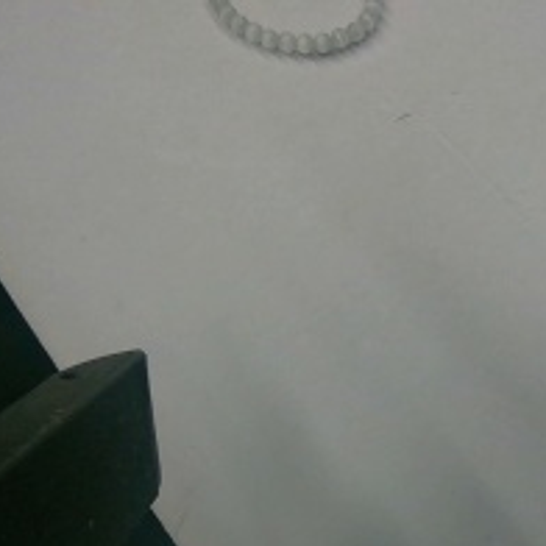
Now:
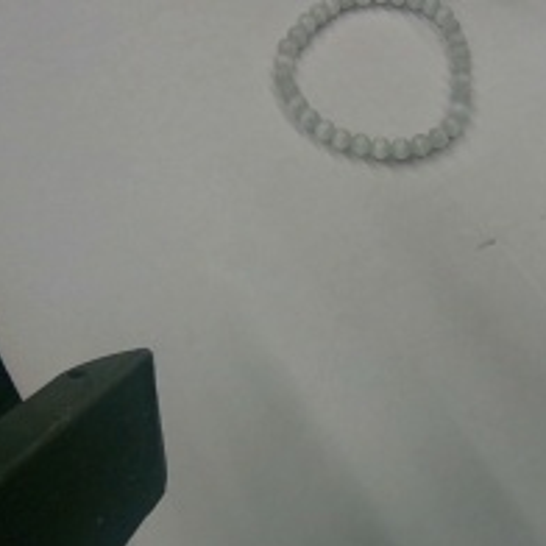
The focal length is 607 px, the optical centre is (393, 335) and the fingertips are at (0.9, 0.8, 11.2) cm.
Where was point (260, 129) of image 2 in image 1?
[196, 36]
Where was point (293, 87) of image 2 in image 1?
[223, 0]
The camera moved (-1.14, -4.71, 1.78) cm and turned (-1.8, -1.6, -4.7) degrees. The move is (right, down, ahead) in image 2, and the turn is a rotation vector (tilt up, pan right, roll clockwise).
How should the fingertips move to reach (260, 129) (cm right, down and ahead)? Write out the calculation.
Same point in image 1: (196, 36)
Lens distortion: small
Corrected for the turn = (196, 36) rotated by (1.8, 1.6, 4.7) degrees = (238, 0)
Disparity in y = 0 - 129 = -129 px
Pixels from centre = 0 - 335 = -335 px
Depth = (focal length × move down - pixels from centre × move ahead) / disparity = (607 × (-4.71) - (-335) × 1.78) / (-129) = (-2858.97 - (-596.3)) / (-129) = -2262.67 / (-129) = 17.5 cm
Right of the camera = (x - centre x) × depth / focal length = (260 - 393) × 17.5 / 607 = -3.8 cm
Down from the camera = (y - centre y) × depth / focal length = (129 - 335) × 17.5 / 607 = -5.9 cm
From the fingertips = (right, down, depth) - fingertips = (-3.8, -5.9, 17.5) - (0.9, 0.8, 11.2) = (-4.7, -6.7, 6.3) cm
Is that point where the fingertips would close? no
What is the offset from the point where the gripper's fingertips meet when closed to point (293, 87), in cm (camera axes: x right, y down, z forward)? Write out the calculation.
Same point in image 1: (223, 0)
Lens distortion: small
Corrected for the turn = (223, 0) rotated by (1.8, 1.6, 4.7) degrees = (267, -35)
Disparity in y = -35 - 87 = -122 px
Pixels from centre = -35 - 335 = -370 px
Depth = (focal length × move down - pixels from centre × move ahead) / disparity = (607 × (-4.71) - (-370) × 1.78) / (-122) = (-2858.97 - (-658.6)) / (-122) = -2200.37 / (-122) = 18.0 cm
Right of the camera = (x - centre x) × depth / focal length = (293 - 393) × 18.0 / 607 = -3.0 cm
Down from the camera = (y - centre y) × depth / focal length = (87 - 335) × 18.0 / 607 = -7.4 cm
From the fingertips = (right, down, depth) - fingertips = (-3.0, -7.4, 18.0) - (0.9, 0.8, 11.2) = (-3.9, -8.2, 6.8) cm
Is that point where the fingertips would close? no
